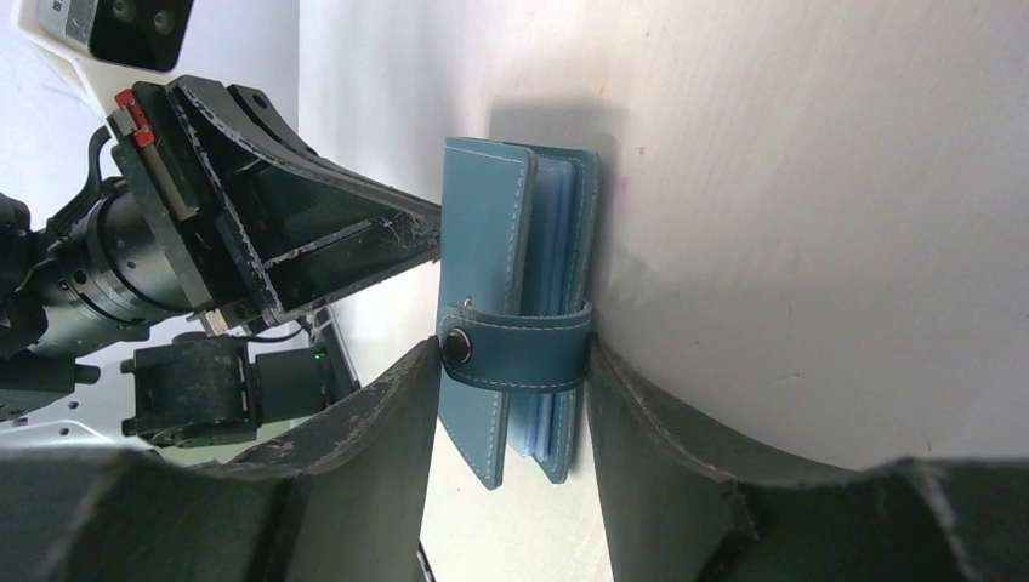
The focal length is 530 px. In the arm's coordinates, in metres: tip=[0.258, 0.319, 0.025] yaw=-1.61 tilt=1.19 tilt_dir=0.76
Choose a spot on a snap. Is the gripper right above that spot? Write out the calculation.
Snap: pixel (455, 347)
Spot straight below the gripper: (513, 350)
Offset right in the image ≈ 0.002 m
Offset up in the image ≈ 0.004 m
Image right, in the arm's axes = (cos(yaw), sin(yaw)) = (cos(-1.61), sin(-1.61)) = (-0.039, -0.999)
Image up, in the arm's axes = (-sin(yaw), cos(yaw)) = (0.999, -0.039)
Move = offset right × image right + offset up × image up = 0.002 × (-0.039, -0.999) + 0.004 × (0.999, -0.039) = (0.004, -0.002) m
Target = tip + move = (0.258, 0.319) + (0.004, -0.002) = (0.262, 0.317) m
Distance to move = √(0.004² + (-0.002)²) = 0.004 m
Lined up (within 0.02 m)? 0.004 < 0.02, so yes
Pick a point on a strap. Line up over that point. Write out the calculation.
Strap: pixel (517, 346)
Spot straight below the gripper: (513, 350)
Offset right in the image ≈ 0.013 m
Offset up in the image ≈ 0.006 m
Image right, in the arm's axes = (cos(yaw), sin(yaw)) = (cos(-1.61), sin(-1.61)) = (-0.039, -0.999)
Image up, in the arm's axes = (-sin(yaw), cos(yaw)) = (0.999, -0.039)
Move = offset right × image right + offset up × image up = 0.013 × (-0.039, -0.999) + 0.006 × (0.999, -0.039) = (0.005, -0.013) m
Target = tip + move = (0.258, 0.319) + (0.005, -0.013) = (0.263, 0.306) m
Distance to move = √(0.005² + (-0.013)²) = 0.014 m
Already lined up (within 0.02 m)? 0.014 < 0.02, so yes
